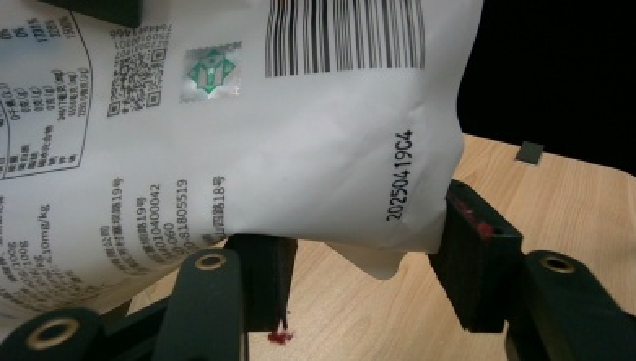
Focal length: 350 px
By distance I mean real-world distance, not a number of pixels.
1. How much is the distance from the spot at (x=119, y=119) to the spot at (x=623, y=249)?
approximately 31.3 cm
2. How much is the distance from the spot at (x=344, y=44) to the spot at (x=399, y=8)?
approximately 1.3 cm
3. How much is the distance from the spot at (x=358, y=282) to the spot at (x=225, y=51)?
approximately 18.0 cm
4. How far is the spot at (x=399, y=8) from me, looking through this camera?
approximately 7.2 cm
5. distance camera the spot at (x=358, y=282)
approximately 22.5 cm
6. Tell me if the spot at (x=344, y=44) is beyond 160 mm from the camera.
no
